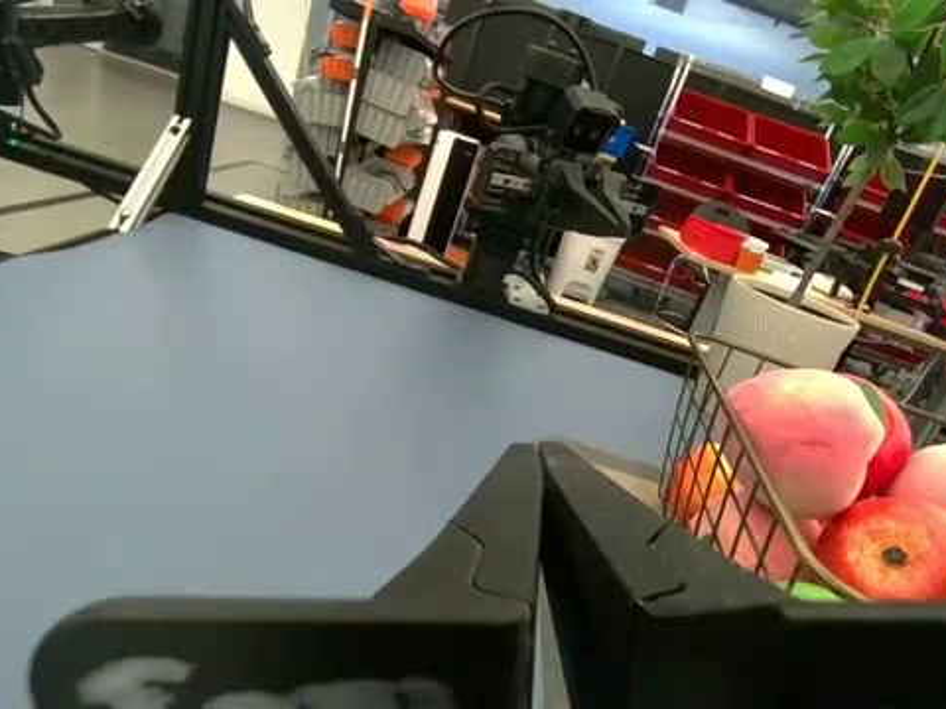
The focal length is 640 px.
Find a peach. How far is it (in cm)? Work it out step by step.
Location: (805, 412)
Edge pixels: (782, 369), (852, 501)
Size in pixels = √((852 - 782)² + (501 - 369)²) = 149 px
Real size ≈ 7.1 cm
Distance from the camera = focal length · real size / size in pixels = 640 · 7.1 / 149 = 30.5 cm
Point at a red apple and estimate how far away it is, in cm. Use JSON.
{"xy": [895, 544], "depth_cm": 28.5}
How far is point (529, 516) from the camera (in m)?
0.075
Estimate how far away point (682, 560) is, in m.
0.064
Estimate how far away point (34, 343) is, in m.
0.397
